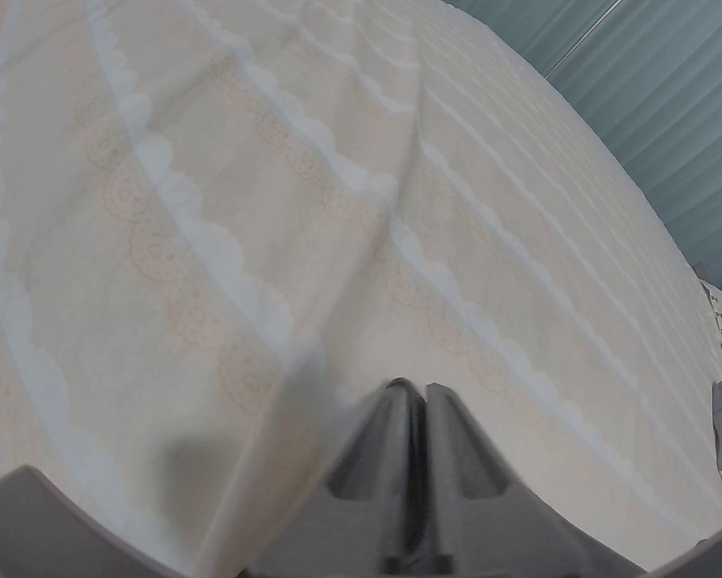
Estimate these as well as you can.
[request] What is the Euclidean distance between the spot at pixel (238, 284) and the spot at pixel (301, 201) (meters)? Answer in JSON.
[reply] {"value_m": 0.047}
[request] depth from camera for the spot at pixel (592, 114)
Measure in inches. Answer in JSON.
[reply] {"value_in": 34.1}
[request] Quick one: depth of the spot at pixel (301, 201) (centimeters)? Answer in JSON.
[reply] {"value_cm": 12.3}
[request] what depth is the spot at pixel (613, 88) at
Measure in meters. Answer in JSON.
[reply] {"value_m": 0.729}
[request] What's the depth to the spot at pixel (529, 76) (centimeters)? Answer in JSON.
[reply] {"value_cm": 54.4}
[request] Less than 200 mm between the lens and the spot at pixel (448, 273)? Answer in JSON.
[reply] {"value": true}
